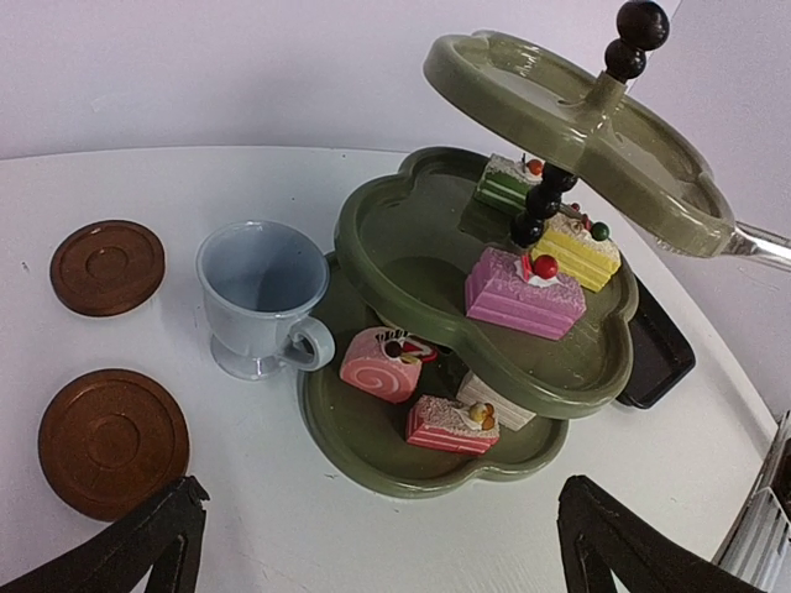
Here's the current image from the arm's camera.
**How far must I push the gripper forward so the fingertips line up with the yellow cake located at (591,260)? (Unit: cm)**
19.7 cm along the approach axis.

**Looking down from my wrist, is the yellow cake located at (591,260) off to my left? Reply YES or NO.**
NO

